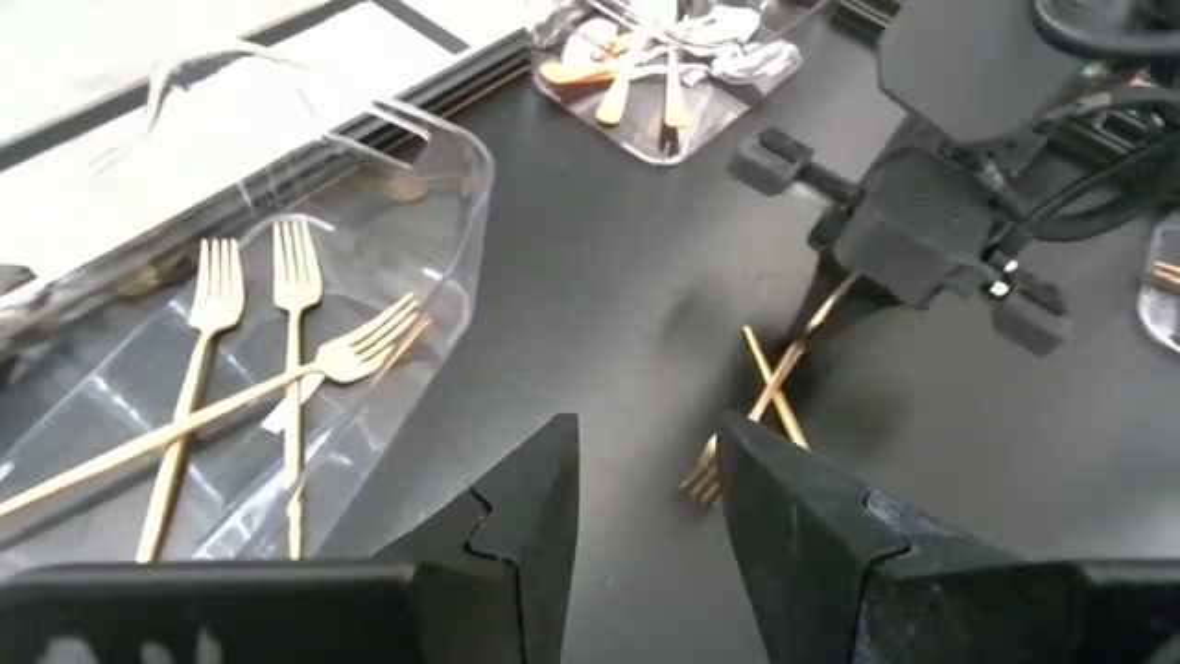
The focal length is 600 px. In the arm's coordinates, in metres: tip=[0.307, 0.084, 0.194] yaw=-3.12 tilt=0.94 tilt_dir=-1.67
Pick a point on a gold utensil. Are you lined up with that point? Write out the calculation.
Gold utensil: at (218, 294)
Spot straight below the gripper: (550, 612)
Offset right in the image ≈ -0.191 m
Offset up in the image ≈ 0.153 m
Image right, in the arm's axes = (cos(yaw), sin(yaw)) = (cos(-3.12), sin(-3.12)) = (-1.000, -0.022)
Image up, in the arm's axes = (-sin(yaw), cos(yaw)) = (0.022, -1.000)
Move = offset right × image right + offset up × image up = -0.191 × (-1.000, -0.022) + 0.153 × (0.022, -1.000) = (0.194, -0.149) m
Goal = tip + move = (0.307, 0.084) + (0.194, -0.149) = (0.501, -0.065) m
Distance to move = √(0.194² + (-0.149)²) = 0.245 m
Lined up (within 0.02 m)? 0.245 ≥ 0.02, so no
